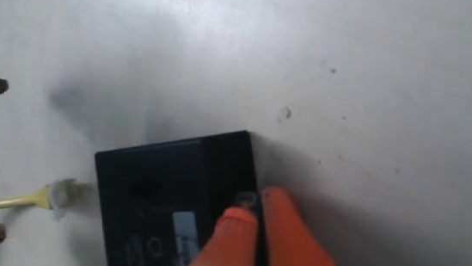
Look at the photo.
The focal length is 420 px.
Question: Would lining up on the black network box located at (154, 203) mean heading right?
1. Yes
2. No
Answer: 2

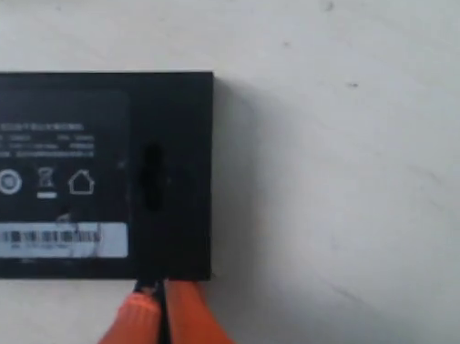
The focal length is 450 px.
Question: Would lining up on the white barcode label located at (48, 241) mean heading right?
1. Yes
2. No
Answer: 2

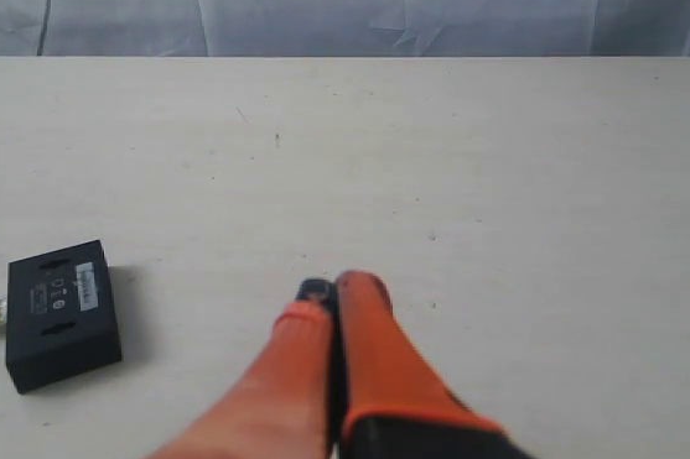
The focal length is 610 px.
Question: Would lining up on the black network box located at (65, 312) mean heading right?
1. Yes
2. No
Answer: 2

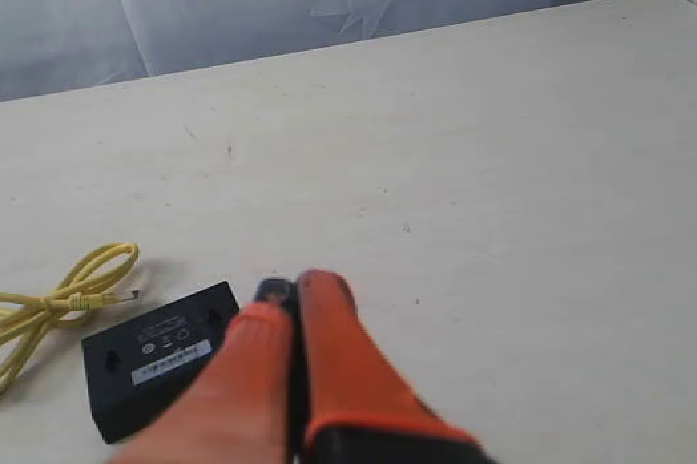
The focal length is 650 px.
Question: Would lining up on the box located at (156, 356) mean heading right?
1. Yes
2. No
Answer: 2

